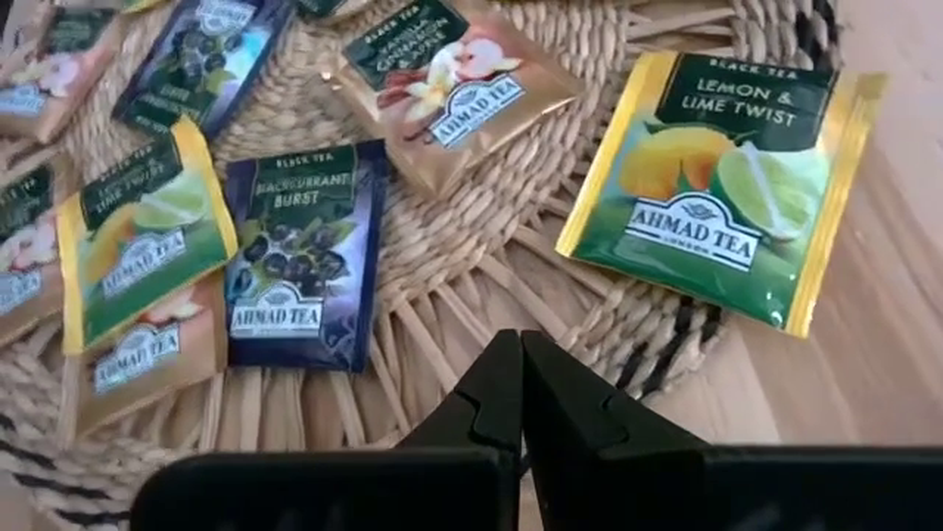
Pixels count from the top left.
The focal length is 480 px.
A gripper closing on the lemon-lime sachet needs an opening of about 2.5in.
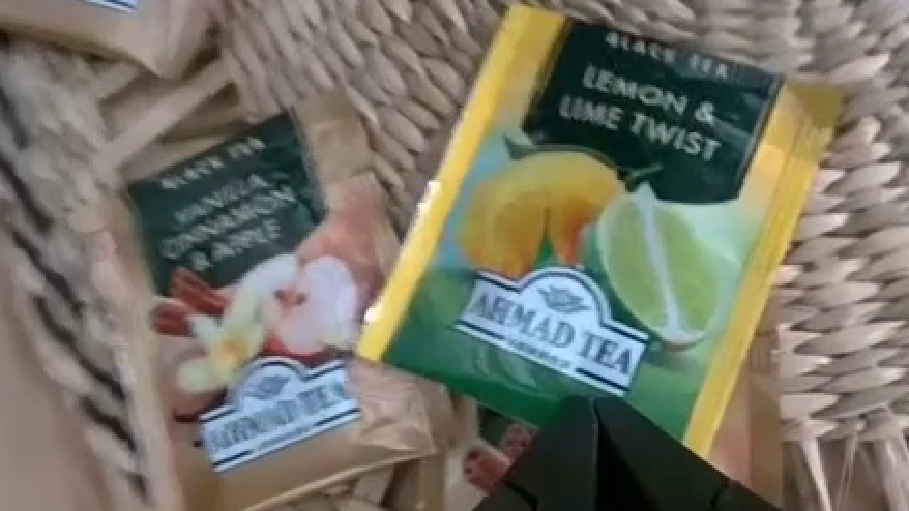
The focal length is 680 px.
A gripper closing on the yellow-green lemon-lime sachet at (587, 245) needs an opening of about 2.6in.
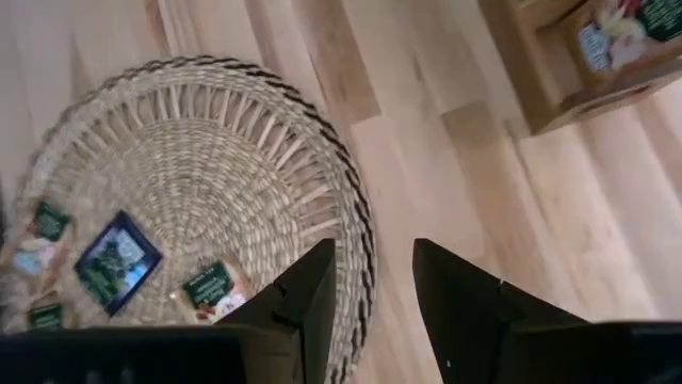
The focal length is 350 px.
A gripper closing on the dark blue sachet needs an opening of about 3.0in.
